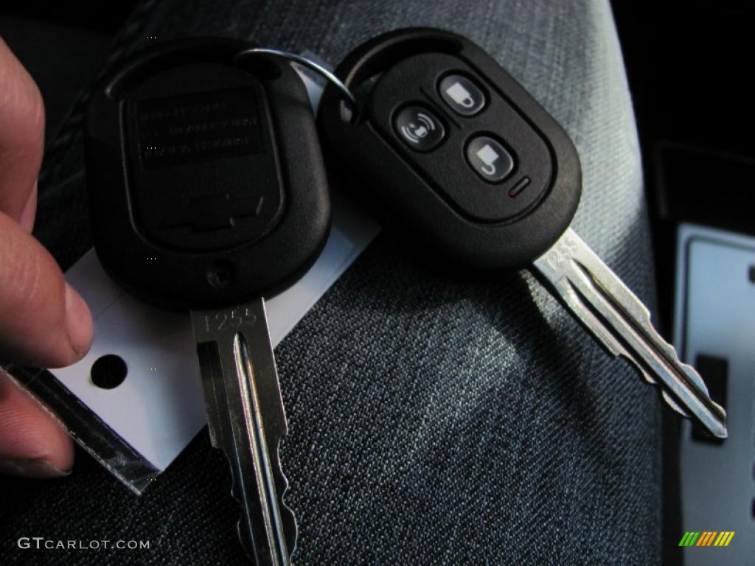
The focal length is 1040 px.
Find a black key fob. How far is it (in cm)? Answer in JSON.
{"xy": [205, 176], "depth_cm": 16.7}
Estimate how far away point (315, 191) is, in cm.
16.7
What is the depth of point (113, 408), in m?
0.163
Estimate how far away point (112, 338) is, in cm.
16.5
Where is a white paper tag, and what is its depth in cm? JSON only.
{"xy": [171, 346], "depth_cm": 16.6}
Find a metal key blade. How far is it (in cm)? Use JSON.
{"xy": [626, 327], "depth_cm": 17.5}
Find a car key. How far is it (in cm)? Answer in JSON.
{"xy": [489, 185], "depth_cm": 17.3}
